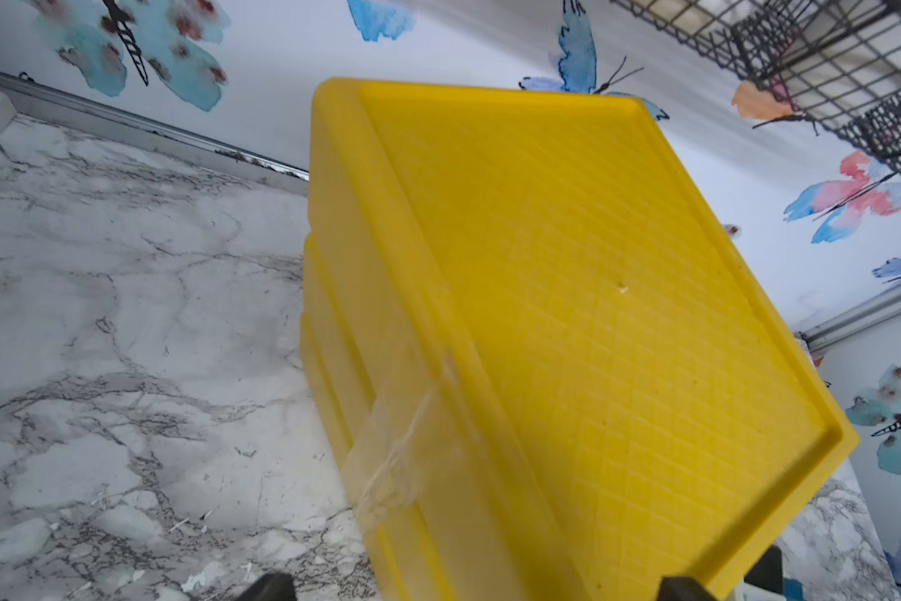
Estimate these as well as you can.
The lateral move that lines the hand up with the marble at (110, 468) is 0.230 m to the left.
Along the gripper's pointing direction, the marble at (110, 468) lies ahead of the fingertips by 0.139 m.
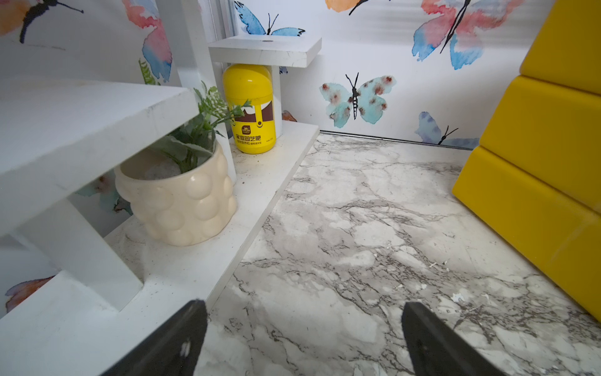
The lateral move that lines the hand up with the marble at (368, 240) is 0.077 m to the right.
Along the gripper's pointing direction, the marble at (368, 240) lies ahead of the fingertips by 0.137 m.
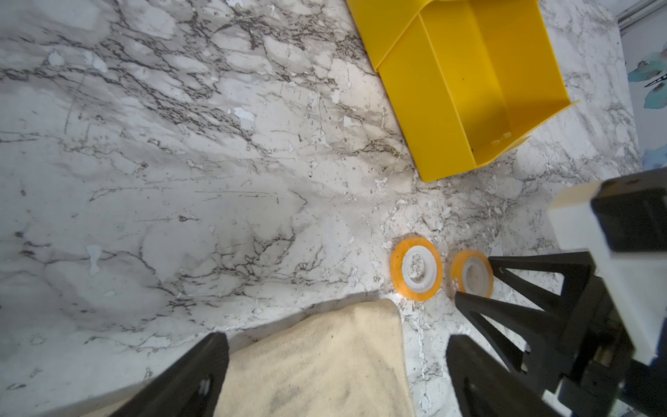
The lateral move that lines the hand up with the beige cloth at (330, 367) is 0.005 m to the left.
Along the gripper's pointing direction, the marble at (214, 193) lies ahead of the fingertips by 0.091 m.
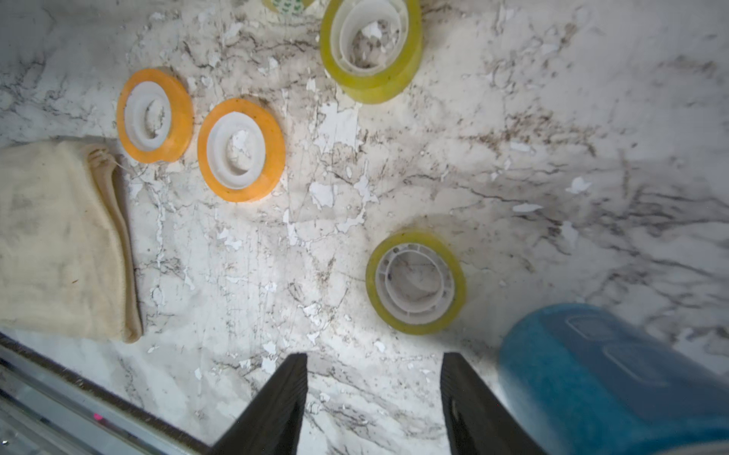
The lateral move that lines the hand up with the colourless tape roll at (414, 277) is 0.024 m to the right.
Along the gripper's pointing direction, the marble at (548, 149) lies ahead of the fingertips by 0.054 m.
